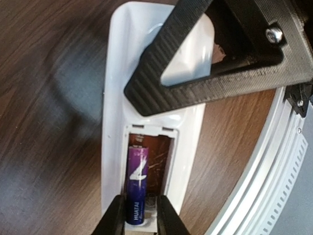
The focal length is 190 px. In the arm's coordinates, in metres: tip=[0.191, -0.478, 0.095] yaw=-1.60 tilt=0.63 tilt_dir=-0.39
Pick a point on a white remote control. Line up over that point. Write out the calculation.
White remote control: at (117, 75)
Going straight down, the gripper lands at: (140, 203)
Offset right in the picture ~ -0.015 m
Offset up in the picture ~ 0.063 m
Picture right, in the arm's axes = (cos(yaw), sin(yaw)) = (cos(-1.60), sin(-1.60)) = (-0.029, -1.000)
Picture up, in the arm's axes = (-sin(yaw), cos(yaw)) = (1.000, -0.029)
Move = offset right * picture right + offset up * picture up = -0.015 * (-0.029, -1.000) + 0.063 * (1.000, -0.029) = (0.063, 0.013) m
Target = tip + move = (0.191, -0.478) + (0.063, 0.013) = (0.254, -0.465) m
Length of the move = sqrt(0.063**2 + 0.013**2) = 0.064 m
Lined up before moving (within 0.02 m)? 0.064 >= 0.02, so no
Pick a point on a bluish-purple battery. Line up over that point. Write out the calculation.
Bluish-purple battery: at (137, 184)
Going straight down, the gripper lands at: (140, 203)
Offset right in the picture ~ -0.003 m
Offset up in the picture ~ 0.012 m
Picture right, in the arm's axes = (cos(yaw), sin(yaw)) = (cos(-1.60), sin(-1.60)) = (-0.029, -1.000)
Picture up, in the arm's axes = (-sin(yaw), cos(yaw)) = (1.000, -0.029)
Move = offset right * picture right + offset up * picture up = -0.003 * (-0.029, -1.000) + 0.012 * (1.000, -0.029) = (0.012, 0.003) m
Target = tip + move = (0.191, -0.478) + (0.012, 0.003) = (0.203, -0.475) m
Length of the move = sqrt(0.012**2 + 0.003**2) = 0.012 m
Lined up before moving (within 0.02 m)? 0.012 < 0.02, so yes
